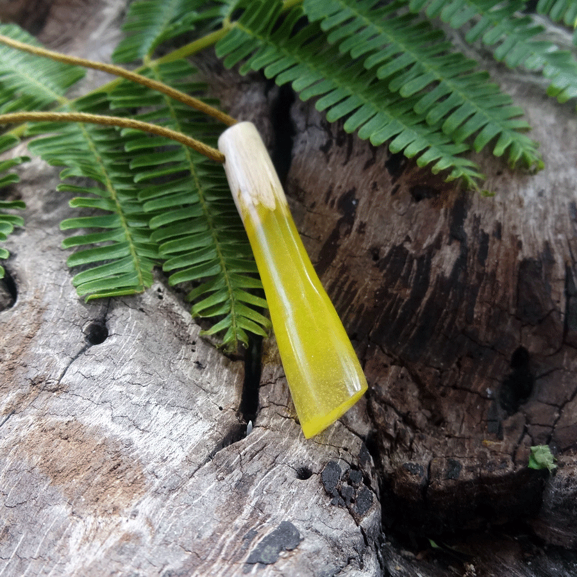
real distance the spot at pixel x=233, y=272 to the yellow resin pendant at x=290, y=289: 11 millimeters
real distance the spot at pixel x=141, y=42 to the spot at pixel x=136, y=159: 29 millimeters
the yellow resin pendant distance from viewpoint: 107 millimeters
